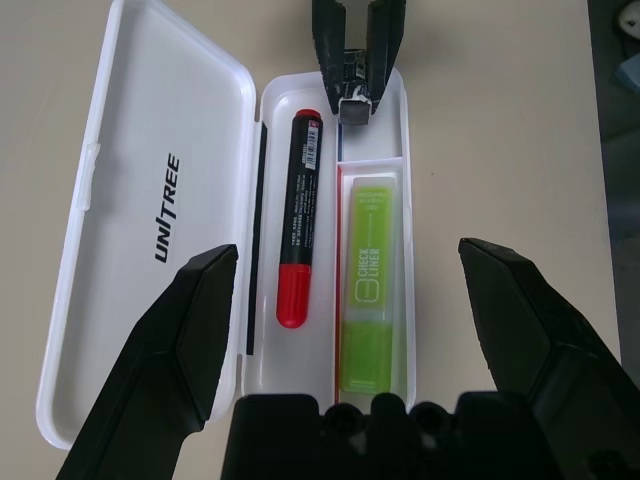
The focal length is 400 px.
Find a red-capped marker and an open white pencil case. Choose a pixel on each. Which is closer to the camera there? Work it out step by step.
Red-capped marker: at (299, 215), depth ~ 21.5 cm
Open white pencil case: at (150, 119), depth ~ 18.6 cm
Compare the depths: 18.6 < 21.5
Closer: open white pencil case
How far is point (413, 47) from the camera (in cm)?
24.6
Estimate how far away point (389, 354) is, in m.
0.194
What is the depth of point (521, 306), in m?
0.085
